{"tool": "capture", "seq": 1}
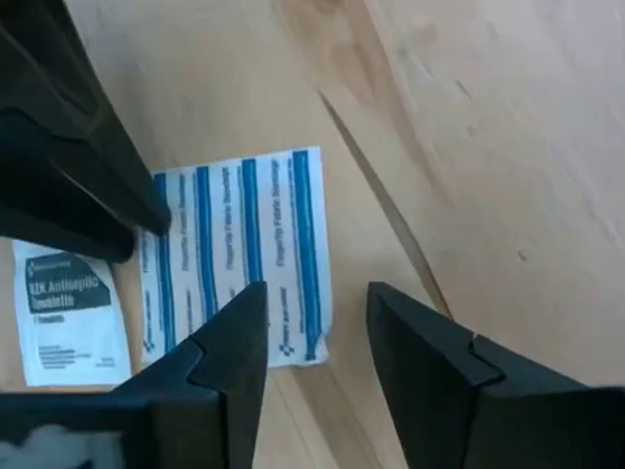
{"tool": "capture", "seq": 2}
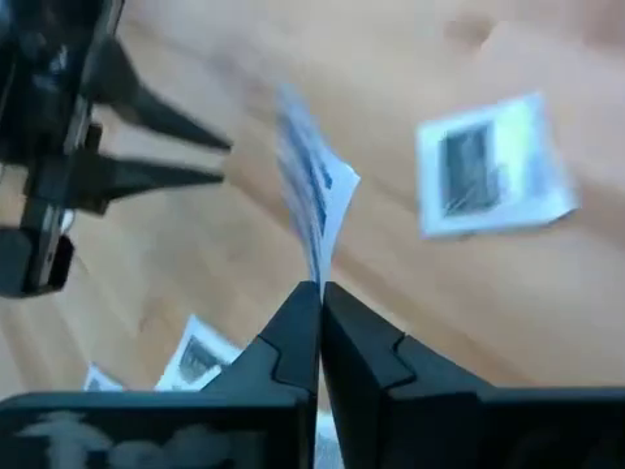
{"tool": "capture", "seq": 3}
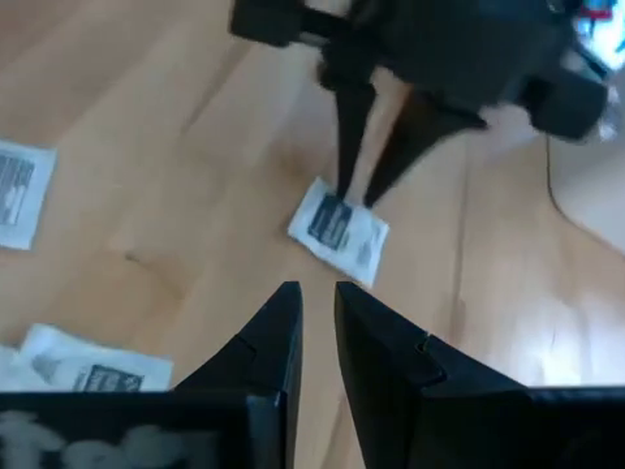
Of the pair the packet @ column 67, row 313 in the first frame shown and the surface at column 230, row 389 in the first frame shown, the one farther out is the packet @ column 67, row 313 in the first frame shown.
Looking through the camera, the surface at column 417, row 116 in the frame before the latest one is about 20.1 centimetres away.
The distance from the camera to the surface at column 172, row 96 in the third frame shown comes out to 23.6 centimetres.
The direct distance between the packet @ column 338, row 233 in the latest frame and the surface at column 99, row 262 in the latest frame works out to 12.7 centimetres.
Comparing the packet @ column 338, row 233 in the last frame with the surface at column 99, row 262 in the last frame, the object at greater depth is the packet @ column 338, row 233 in the last frame.
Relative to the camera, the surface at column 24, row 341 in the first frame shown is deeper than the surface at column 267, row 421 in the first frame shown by 2.9 centimetres.
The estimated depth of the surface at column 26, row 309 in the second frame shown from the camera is 37.2 centimetres.
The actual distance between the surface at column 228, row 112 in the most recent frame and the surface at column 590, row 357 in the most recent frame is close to 29.0 centimetres.
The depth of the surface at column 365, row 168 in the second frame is 21.1 centimetres.
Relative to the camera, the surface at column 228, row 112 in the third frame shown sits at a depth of 25.0 centimetres.
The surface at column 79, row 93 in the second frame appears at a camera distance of 20.0 centimetres.
